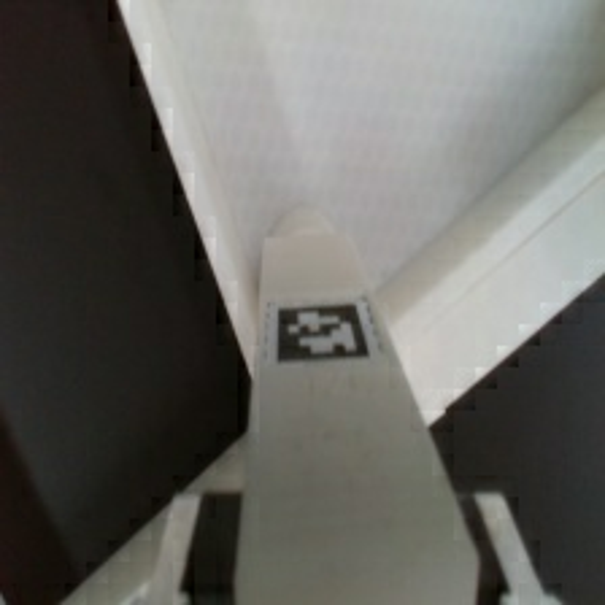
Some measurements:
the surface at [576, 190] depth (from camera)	0.152 metres
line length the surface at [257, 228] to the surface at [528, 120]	0.112 metres
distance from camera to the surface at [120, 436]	0.189 metres
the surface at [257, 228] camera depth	0.174 metres
